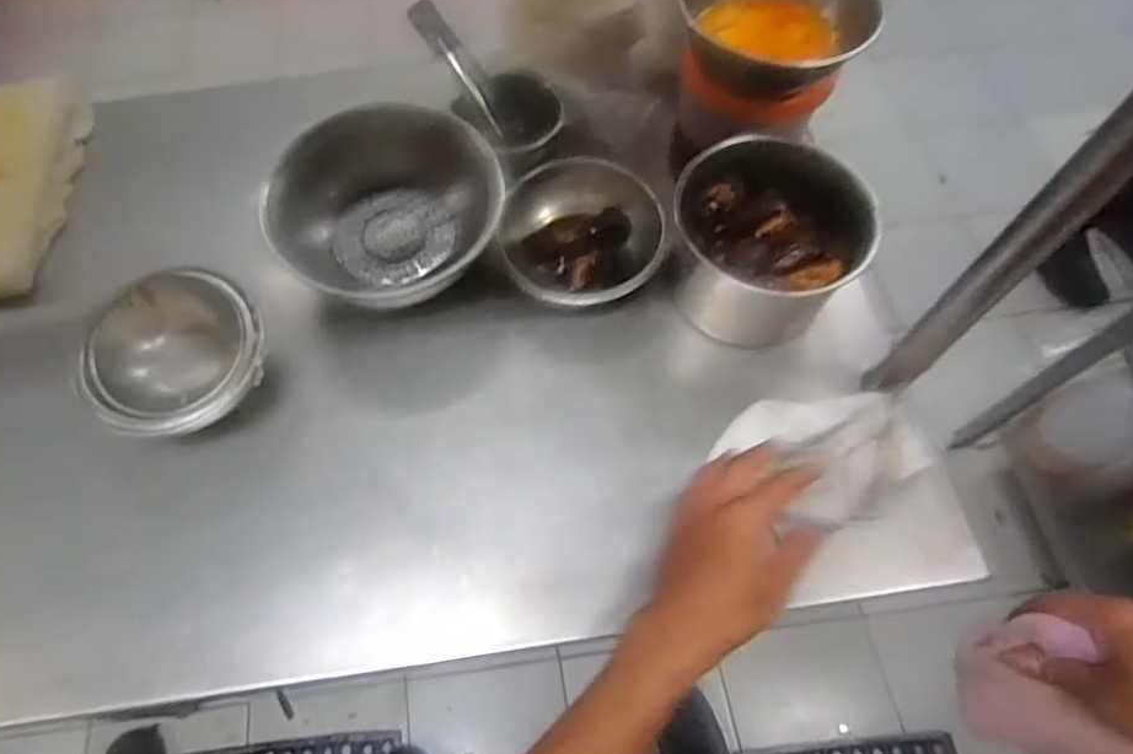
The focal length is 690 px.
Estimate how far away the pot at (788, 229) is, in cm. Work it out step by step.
Edge pixels: (774, 135), (774, 346)
Real size: about 20.0 cm
Size in the image = 346 - 135 = 211 px
Depth = focal length * real size / size in the image = 690 * 20.0 / 211 = 65.4 cm
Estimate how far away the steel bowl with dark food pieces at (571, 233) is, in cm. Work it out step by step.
Edge pixels: (497, 235), (667, 235)
Real size: about 17.0 cm
Size in the image = 667 - 497 = 170 px
Depth = focal length * real size / size in the image = 690 * 17.0 / 170 = 69.0 cm
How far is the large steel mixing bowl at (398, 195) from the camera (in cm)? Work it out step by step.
Edge pixels: (260, 208), (504, 208)
Real size: about 24.5 cm
Size in the image = 504 - 260 = 244 px
Depth = focal length * real size / size in the image = 690 * 24.5 / 244 = 69.3 cm
